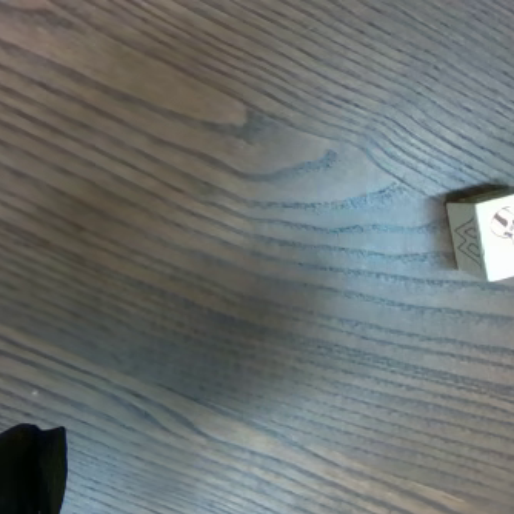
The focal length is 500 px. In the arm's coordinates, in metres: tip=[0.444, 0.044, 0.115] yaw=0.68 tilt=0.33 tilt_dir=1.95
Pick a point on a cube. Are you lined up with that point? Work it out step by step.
Cube: at (502, 220)
Spot straight below the gripper: (263, 317)
Error right in the image ~ 0.089 m
Error up in the image ~ 0.043 m
Image right, in the arm's axes = (cos(yaw), sin(yaw)) = (cos(0.68), sin(0.68)) = (0.778, 0.629)
Image up, in the arm's axes = (-sin(yaw), cos(yaw)) = (-0.629, 0.778)
Move = error right * image right + error up * image up = 0.089 * (0.778, 0.629) + 0.043 * (-0.629, 0.778) = (0.042, 0.089) m
Target = tip + move = (0.444, 0.044) + (0.042, 0.089) = (0.486, 0.133) m
Length of the move = sqrt(0.042**2 + 0.089**2) = 0.098 m
Lined up (within 0.02 m)? 0.098 >= 0.02, so no
